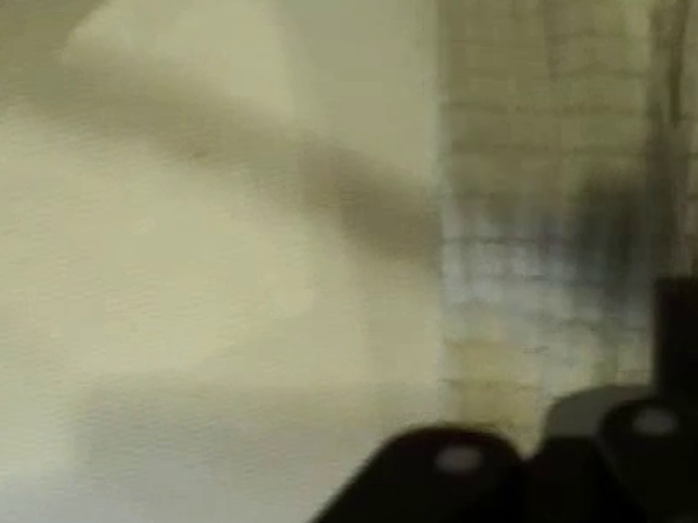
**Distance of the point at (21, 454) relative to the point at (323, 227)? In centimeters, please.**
6.4

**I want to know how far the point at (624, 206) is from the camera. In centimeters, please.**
19.7

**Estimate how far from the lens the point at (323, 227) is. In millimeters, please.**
217

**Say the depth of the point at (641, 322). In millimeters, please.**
191

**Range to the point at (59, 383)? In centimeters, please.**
22.7

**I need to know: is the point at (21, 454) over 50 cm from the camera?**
no

